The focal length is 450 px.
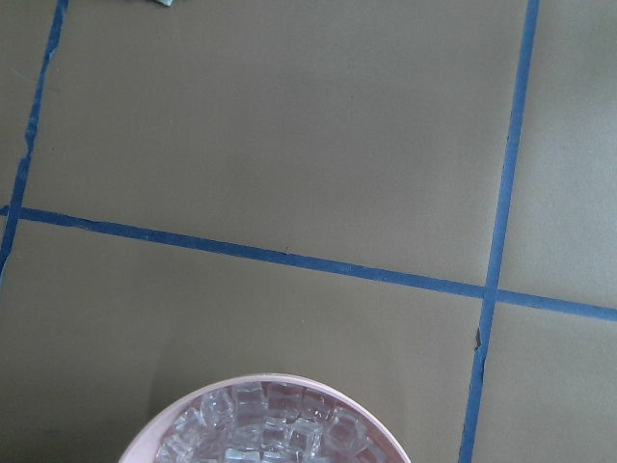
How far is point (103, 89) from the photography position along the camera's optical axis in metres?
0.38

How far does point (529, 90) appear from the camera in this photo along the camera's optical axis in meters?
0.38

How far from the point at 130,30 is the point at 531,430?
0.48 metres

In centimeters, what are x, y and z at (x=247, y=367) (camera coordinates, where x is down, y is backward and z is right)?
(11.3, -36.7, -5.1)

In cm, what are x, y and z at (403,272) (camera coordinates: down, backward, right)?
(3.6, -37.3, 7.8)

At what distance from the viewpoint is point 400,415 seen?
0.36 meters

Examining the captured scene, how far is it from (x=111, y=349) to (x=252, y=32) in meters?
0.29

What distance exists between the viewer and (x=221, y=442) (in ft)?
1.03

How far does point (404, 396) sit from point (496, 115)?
249 millimetres

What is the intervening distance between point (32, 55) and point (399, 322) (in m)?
0.39

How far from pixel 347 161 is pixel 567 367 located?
25.0cm

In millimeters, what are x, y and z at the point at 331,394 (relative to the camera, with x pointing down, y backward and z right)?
(98, -268, 13)

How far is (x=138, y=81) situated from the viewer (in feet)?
1.26

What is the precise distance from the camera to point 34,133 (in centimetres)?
38.1

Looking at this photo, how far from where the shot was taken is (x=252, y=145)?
0.38 meters

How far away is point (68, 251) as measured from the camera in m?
0.37

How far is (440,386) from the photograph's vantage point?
1.204 feet

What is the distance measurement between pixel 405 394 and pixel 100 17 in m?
0.41
